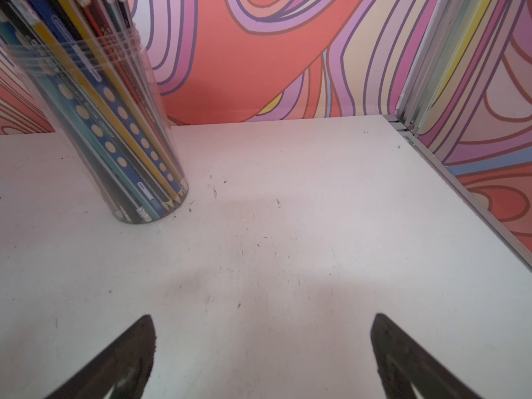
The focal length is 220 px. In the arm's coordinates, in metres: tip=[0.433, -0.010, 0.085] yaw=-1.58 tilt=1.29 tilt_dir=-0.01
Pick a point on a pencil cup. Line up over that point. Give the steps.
Pencil cup: at (90, 82)
Going straight down, the gripper lands at: (265, 371)
Error right in the image ~ -0.119 m
Error up in the image ~ 0.123 m
Image right, in the arm's axes = (cos(yaw), sin(yaw)) = (cos(-1.58), sin(-1.58)) = (-0.009, -1.000)
Image up, in the arm's axes = (-sin(yaw), cos(yaw)) = (1.000, -0.009)
Move = error right * image right + error up * image up = -0.119 * (-0.009, -1.000) + 0.123 * (1.000, -0.009) = (0.124, 0.118) m
New position = tip + move = (0.433, -0.010) + (0.124, 0.118) = (0.557, 0.108) m
Length of the move = sqrt(0.124**2 + 0.118**2) = 0.171 m
Lined up before moving (within 0.02 m)? 0.171 >= 0.02, so no
